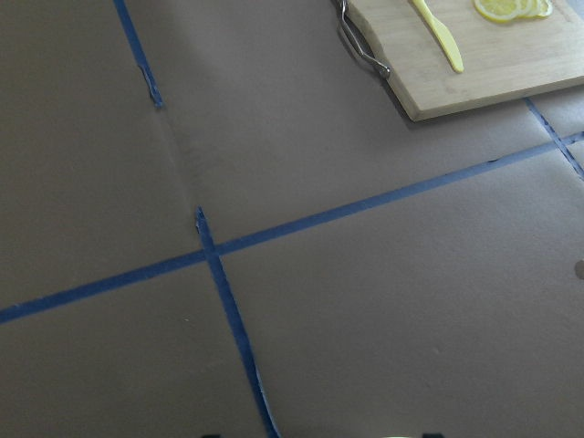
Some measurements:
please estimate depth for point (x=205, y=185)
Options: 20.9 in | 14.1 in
14.1 in
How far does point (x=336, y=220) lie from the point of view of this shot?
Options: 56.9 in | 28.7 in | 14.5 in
14.5 in
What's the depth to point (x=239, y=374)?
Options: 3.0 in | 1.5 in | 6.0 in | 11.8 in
11.8 in
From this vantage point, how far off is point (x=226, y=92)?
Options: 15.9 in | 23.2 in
15.9 in
